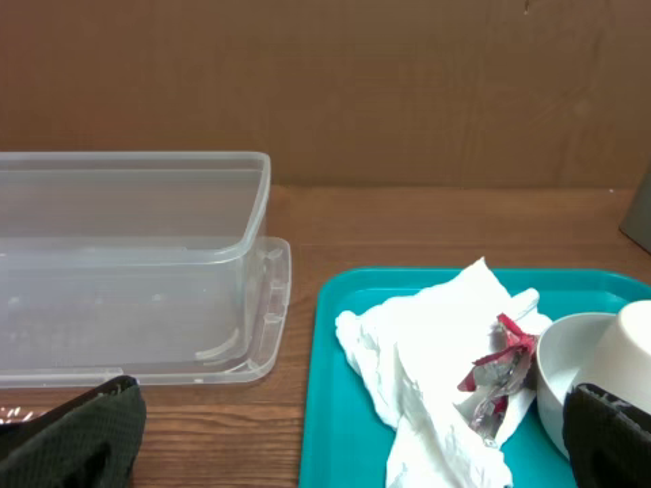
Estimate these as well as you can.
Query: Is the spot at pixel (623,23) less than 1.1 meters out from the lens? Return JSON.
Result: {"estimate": true}
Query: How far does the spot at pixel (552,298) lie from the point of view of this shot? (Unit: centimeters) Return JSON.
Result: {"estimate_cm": 38.0}
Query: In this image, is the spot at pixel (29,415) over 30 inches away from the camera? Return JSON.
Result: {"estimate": false}
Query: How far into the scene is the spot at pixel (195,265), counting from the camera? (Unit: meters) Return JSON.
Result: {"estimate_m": 0.264}
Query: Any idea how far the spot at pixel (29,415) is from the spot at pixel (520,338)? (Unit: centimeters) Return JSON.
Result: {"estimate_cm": 33.2}
